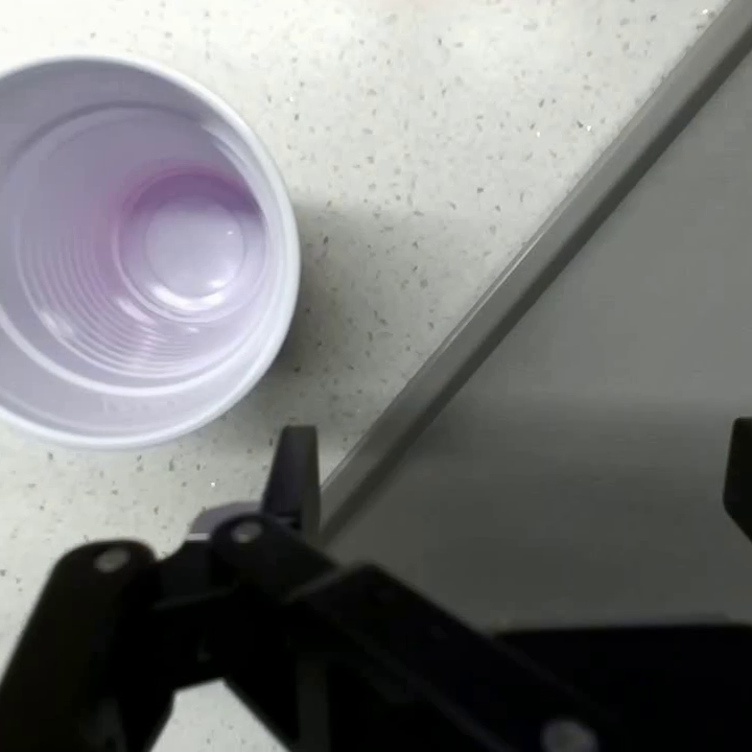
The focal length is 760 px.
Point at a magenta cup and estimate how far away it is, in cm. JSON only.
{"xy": [96, 241], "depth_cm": 26.8}
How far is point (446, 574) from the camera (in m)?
0.32
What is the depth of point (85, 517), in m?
0.31
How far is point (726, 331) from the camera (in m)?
0.30
